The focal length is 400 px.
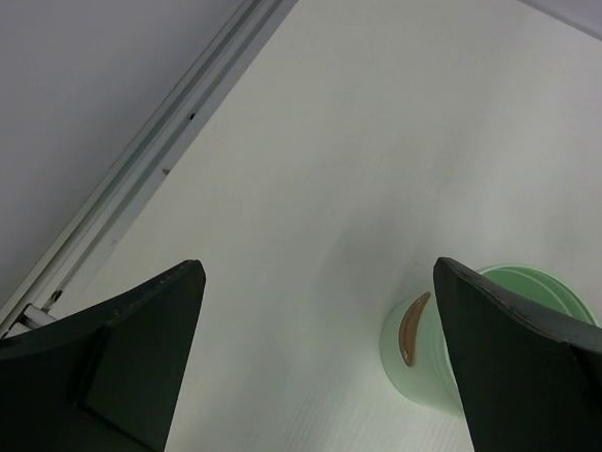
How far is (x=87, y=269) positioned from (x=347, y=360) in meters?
0.27

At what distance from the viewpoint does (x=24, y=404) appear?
2.47 inches

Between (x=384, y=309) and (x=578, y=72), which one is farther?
(x=578, y=72)

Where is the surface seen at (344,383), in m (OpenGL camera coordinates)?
(0.040, -0.144, -0.370)

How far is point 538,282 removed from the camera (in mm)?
257

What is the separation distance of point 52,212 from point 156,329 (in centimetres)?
36.9

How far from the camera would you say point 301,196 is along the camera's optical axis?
0.42 m

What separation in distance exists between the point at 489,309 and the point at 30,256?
0.45 metres

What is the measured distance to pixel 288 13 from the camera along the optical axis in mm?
490

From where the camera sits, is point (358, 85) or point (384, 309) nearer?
point (384, 309)

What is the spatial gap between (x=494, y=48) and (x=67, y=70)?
47.5 cm

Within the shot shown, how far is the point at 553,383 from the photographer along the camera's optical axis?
72 mm

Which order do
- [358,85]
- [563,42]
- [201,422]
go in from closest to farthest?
[201,422] → [358,85] → [563,42]

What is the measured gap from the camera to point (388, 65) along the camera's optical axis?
474 mm

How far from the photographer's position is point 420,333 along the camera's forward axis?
27.6 cm

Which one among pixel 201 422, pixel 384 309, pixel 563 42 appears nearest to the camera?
pixel 201 422

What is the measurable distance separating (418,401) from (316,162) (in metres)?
0.25

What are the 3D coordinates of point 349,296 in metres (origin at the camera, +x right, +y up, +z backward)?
(0.047, -0.068, -0.393)

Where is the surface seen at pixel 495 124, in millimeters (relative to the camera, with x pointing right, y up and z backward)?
(228, 120, -459)

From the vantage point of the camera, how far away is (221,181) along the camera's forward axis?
42.1 cm

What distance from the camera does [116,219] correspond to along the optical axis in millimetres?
422

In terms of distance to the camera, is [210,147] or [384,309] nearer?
[384,309]
